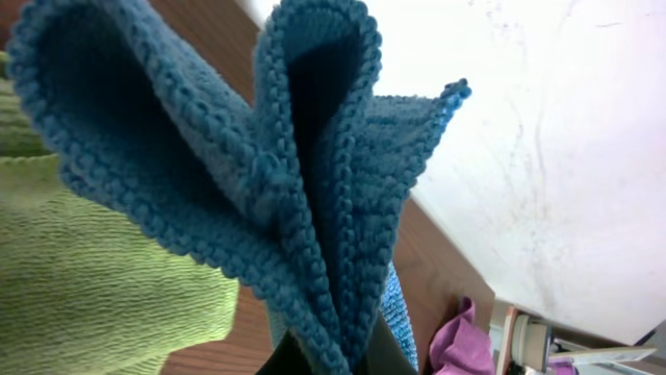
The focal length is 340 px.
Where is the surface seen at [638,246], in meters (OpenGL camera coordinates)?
(0.472, -0.091, -0.521)

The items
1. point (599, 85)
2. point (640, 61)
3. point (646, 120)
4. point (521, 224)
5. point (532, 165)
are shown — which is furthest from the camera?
point (521, 224)

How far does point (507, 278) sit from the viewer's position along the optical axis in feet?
2.938

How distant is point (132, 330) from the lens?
14.7 cm

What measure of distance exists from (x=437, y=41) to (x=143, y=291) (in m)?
0.260

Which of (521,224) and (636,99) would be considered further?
(521,224)

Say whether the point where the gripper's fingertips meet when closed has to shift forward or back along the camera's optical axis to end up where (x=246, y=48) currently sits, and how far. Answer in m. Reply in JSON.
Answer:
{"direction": "forward", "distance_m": 0.145}

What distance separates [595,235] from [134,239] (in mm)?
634

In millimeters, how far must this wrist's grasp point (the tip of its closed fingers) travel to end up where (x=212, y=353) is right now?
190

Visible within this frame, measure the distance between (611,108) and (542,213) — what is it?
249mm

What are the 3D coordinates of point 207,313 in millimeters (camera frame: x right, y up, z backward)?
(-66, -65, -175)

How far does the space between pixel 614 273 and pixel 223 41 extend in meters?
0.799

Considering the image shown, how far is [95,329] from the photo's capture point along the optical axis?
138 mm

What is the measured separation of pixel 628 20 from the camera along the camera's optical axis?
22.3 centimetres

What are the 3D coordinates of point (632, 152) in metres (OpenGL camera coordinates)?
(0.300, 0.036, -0.338)

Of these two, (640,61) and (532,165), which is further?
(532,165)

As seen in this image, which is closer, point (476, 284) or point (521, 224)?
point (521, 224)

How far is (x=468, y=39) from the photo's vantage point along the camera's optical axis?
25.9 centimetres

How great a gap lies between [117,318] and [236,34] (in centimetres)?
18.7

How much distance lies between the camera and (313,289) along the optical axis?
0.064 metres

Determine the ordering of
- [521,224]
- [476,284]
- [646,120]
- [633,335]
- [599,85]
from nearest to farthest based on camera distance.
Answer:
[599,85]
[646,120]
[521,224]
[476,284]
[633,335]

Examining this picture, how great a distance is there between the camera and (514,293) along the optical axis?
1.025 m

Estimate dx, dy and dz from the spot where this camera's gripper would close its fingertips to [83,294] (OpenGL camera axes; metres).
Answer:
(-0.100, -0.009, -0.039)

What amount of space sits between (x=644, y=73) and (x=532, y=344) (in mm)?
1261

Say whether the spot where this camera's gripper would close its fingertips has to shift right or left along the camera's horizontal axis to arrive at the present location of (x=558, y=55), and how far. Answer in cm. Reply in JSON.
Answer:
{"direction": "right", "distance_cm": 17.3}

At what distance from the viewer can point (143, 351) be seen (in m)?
0.154

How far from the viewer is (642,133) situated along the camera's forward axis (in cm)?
31.1
